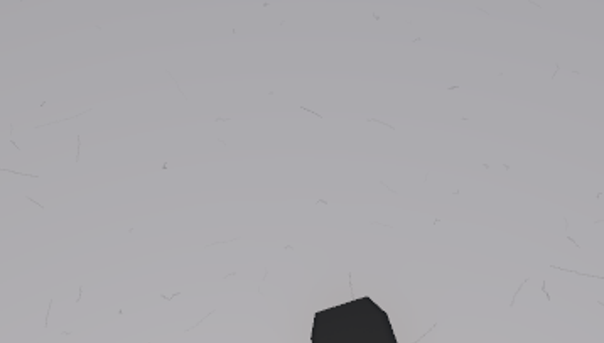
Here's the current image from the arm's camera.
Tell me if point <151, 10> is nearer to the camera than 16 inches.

Yes.

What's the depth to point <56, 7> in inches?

11.1

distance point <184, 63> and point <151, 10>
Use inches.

0.8

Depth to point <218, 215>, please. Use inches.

10.3

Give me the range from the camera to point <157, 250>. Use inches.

10.2

